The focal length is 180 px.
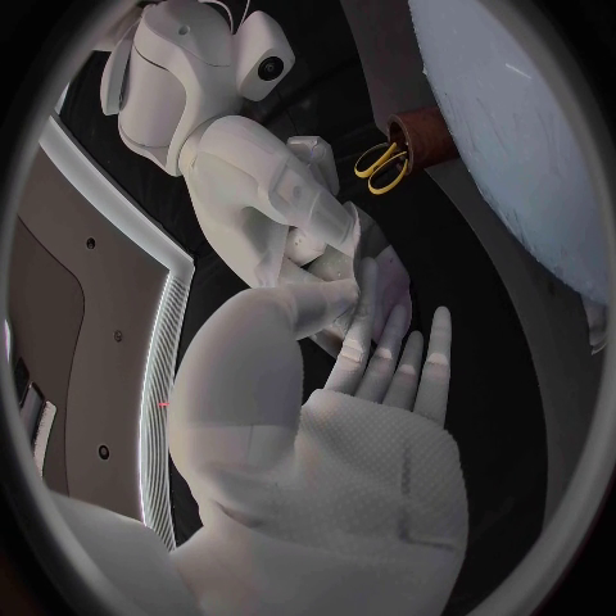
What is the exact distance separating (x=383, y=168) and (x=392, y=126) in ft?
0.214

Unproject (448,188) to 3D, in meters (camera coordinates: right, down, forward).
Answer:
(0.279, -0.194, 0.248)

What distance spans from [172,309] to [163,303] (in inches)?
3.32

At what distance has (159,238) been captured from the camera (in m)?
1.068

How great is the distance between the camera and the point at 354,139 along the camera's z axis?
81.1 cm

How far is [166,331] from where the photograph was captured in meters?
1.045

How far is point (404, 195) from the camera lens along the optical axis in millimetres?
647

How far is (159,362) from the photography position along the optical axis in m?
0.955

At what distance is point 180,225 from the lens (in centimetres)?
113.3

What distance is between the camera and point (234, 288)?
97.6 cm

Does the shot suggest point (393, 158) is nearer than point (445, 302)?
Yes

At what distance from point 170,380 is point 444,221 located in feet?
5.823

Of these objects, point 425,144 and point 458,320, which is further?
point 458,320

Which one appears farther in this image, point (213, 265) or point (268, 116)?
point (213, 265)

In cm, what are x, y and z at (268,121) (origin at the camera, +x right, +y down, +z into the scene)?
(-23.3, -86.3, 76.0)

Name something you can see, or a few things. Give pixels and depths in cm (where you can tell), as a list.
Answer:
- sheet mask [385,291]
- balloon [539,141]
- brown holder [416,134]: 17.1 cm
- yellow-handled scissors [375,159]

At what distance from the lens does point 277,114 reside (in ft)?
2.403

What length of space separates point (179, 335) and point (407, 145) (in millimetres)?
1540
